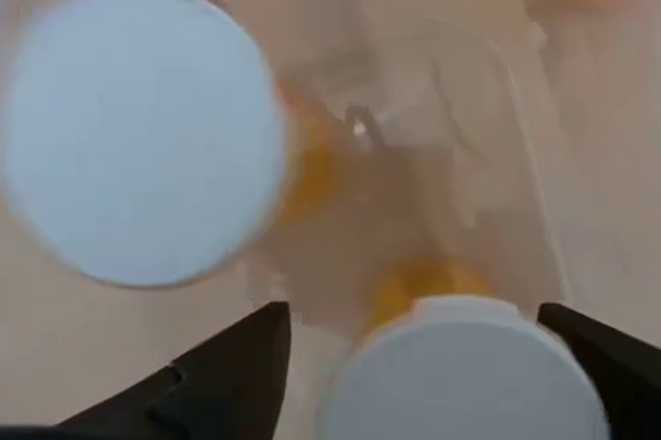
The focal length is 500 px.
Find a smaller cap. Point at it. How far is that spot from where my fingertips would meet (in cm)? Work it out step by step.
Where the fingertips would meet: at (421, 319), depth ≈ 10.9 cm
Smaller cap: at (141, 155), depth ≈ 7.1 cm
Ahead = object depth - fingertip depth = 7.1 - 10.9 = -3.8 cm
Right of the fingertips ≈ -4.4 cm
Down from the fingertips ≈ -3.0 cm
Total distance = sqrt(ahead^2 + right^2 + down^2) = sqrt((-3.8)^2 + (-4.4)^2 + (-3.0)^2) = 6.5 cm
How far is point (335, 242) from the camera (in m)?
0.145
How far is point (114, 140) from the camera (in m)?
0.071
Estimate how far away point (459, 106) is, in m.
0.137
